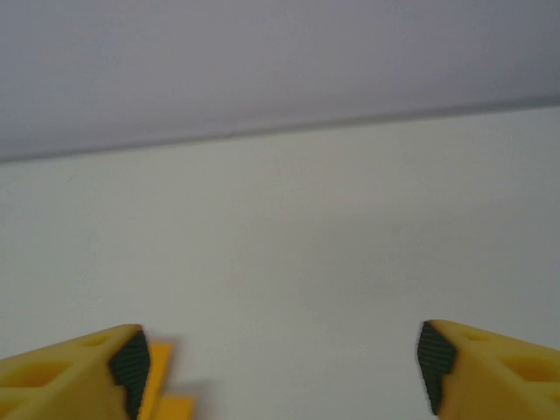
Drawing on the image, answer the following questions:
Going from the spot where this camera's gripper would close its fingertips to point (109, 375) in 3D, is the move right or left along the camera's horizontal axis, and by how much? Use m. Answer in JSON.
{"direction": "left", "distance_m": 0.039}

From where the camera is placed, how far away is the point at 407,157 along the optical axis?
0.402 m

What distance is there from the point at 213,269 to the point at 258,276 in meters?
0.050

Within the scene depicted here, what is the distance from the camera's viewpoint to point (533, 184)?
0.346 meters

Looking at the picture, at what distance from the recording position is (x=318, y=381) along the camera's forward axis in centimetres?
26.7

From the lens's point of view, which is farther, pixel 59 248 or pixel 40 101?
pixel 40 101

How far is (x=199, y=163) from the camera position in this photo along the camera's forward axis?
46.4cm

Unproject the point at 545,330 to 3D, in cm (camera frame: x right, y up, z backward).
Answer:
(20.3, -9.3, -26.1)

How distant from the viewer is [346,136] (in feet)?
1.455

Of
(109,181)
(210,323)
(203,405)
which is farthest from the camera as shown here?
(109,181)

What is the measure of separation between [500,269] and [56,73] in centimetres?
56.8

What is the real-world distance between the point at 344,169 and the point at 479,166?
147mm

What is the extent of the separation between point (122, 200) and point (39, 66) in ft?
0.687

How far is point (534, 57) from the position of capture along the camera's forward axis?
0.383m

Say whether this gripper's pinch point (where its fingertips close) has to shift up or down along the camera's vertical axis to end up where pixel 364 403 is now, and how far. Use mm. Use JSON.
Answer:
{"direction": "down", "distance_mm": 109}

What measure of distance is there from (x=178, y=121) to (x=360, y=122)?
26.1 centimetres

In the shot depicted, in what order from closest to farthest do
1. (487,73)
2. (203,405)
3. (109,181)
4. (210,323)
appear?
(203,405) → (210,323) → (487,73) → (109,181)

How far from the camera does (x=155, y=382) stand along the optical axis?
28.3cm

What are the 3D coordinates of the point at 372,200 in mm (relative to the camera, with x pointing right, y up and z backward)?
(98, 9, -370)

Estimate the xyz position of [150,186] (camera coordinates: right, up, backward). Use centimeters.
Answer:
(-17.5, 3.0, -45.2)

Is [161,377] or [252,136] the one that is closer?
[161,377]

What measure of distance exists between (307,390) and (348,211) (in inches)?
7.09

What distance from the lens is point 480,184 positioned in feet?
1.174

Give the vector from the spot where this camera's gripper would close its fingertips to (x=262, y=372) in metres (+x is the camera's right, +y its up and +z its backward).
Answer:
(-0.017, -0.098, -0.185)

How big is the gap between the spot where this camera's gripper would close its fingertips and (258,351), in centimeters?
21.5

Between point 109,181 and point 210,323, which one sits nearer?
point 210,323

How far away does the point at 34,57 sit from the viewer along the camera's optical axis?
17.14 inches
